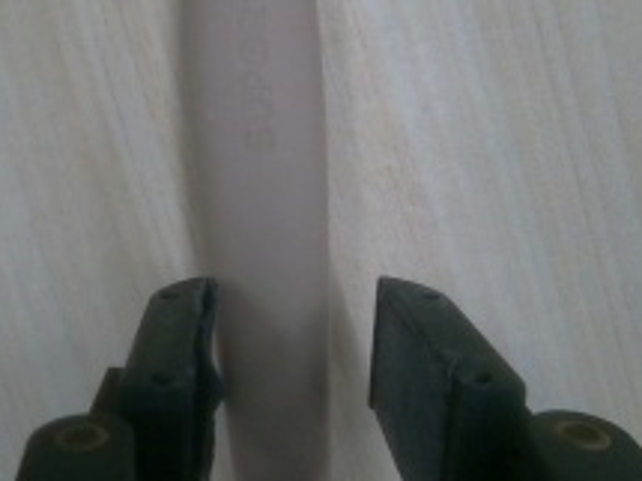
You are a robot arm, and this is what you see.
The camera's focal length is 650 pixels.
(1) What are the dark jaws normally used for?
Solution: They are used to grasp and hold objects.
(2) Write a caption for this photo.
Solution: Two dark gripper jaws reach toward a long, pale strip-like object on a light wood-grain surface.
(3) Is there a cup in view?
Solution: No, there's no cup.
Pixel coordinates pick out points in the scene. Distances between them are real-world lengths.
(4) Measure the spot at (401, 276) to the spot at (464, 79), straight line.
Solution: 4.0 cm
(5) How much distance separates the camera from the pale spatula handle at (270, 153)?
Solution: 12.1 cm
